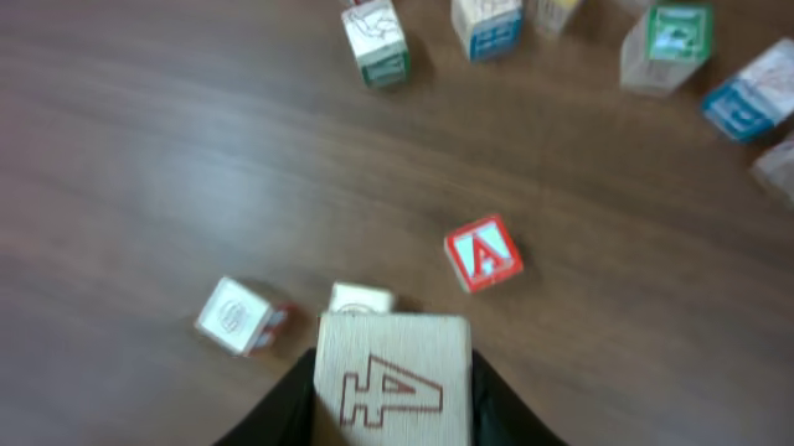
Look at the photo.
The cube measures 1.2 inches across.
